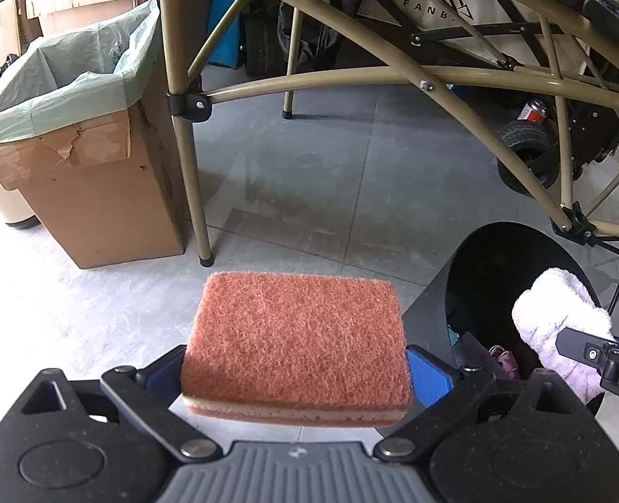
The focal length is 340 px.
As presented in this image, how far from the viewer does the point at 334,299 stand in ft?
0.50

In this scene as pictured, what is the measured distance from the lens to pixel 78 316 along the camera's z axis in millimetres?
466

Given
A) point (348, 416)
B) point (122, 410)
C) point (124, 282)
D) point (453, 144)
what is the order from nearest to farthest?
point (122, 410) → point (348, 416) → point (124, 282) → point (453, 144)

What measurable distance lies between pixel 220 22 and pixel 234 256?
0.37 m

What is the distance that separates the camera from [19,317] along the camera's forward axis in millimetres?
441

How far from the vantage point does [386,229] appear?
2.073 ft

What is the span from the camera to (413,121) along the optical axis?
0.84 meters

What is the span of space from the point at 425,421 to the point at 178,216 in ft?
1.76

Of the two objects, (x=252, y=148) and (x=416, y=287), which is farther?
(x=252, y=148)

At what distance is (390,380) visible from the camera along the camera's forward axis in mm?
123

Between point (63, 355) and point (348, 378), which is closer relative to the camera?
point (348, 378)

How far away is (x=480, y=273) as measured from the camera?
37.1 centimetres

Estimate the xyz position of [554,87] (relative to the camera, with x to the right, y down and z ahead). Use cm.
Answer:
(18.1, -12.3, 17.9)

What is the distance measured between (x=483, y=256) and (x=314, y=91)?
69.6 centimetres

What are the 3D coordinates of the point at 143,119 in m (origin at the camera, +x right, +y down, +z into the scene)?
(-0.181, -0.147, 0.319)

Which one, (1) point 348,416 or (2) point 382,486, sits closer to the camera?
(2) point 382,486

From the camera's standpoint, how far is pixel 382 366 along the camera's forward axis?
0.13m

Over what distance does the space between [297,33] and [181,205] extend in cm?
41.2

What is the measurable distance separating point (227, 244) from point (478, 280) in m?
0.40

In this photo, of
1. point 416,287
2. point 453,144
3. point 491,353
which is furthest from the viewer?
point 453,144

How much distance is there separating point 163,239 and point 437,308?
0.42 meters

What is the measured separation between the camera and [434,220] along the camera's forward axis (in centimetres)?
66.1

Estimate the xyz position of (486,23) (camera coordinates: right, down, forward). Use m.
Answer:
(0.375, -0.484, 0.520)
